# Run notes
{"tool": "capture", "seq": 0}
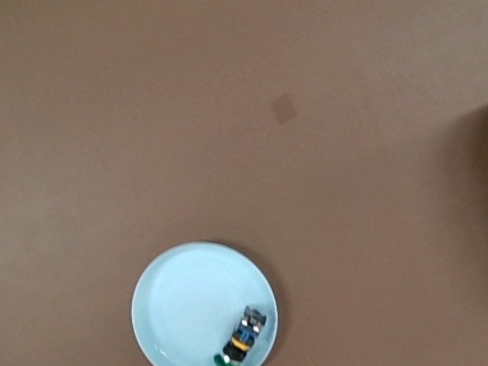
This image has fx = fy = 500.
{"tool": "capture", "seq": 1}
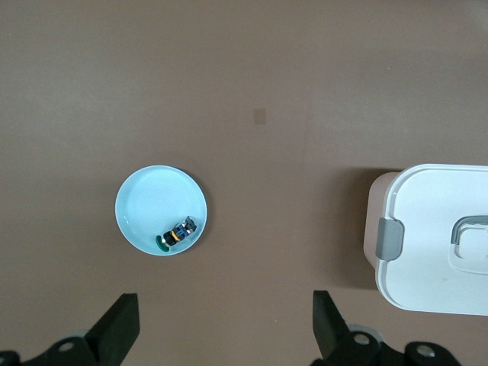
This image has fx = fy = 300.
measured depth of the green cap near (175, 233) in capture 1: 23 in
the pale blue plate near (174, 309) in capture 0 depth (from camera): 25 in
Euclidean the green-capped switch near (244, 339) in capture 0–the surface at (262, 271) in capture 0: 3 in
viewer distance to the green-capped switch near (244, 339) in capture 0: 23 in
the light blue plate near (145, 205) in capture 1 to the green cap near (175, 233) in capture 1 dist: 4 in
